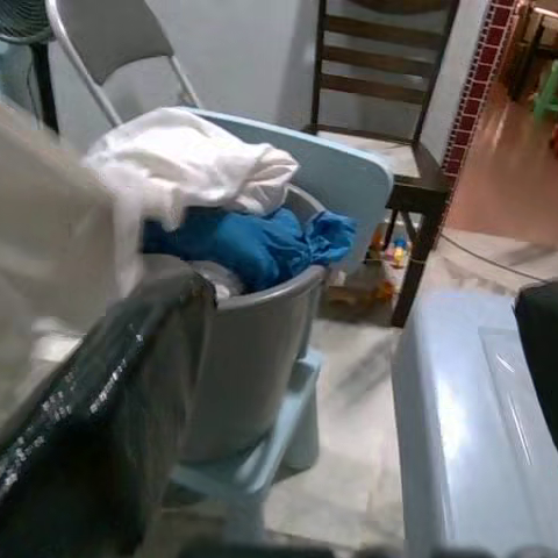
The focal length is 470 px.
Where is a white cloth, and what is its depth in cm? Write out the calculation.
Pixel: (167, 162)
Opposite edges: (97, 141), (269, 213)
Size in the image = sqrt((269 - 97)^2 + (213 - 141)^2) = 186 px
Physical size ≈ 17.4 cm
Distance = focal length * physical size / size in the image = 470 * 17.4 / 186 = 44.0 cm
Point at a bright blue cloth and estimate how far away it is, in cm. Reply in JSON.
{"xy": [265, 250], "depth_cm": 45.5}
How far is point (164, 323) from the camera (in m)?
0.075
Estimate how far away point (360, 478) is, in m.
0.935
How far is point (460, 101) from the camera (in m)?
1.398
